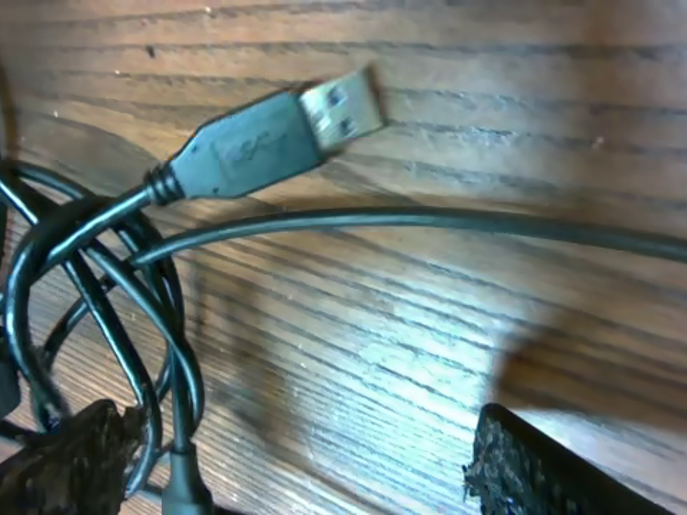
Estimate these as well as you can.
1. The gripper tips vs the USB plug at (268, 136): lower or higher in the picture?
lower
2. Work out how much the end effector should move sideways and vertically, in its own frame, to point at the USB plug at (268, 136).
left: 0.3in; up: 2.1in
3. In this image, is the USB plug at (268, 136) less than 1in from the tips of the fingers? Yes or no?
no
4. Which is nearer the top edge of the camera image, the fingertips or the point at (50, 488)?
the fingertips
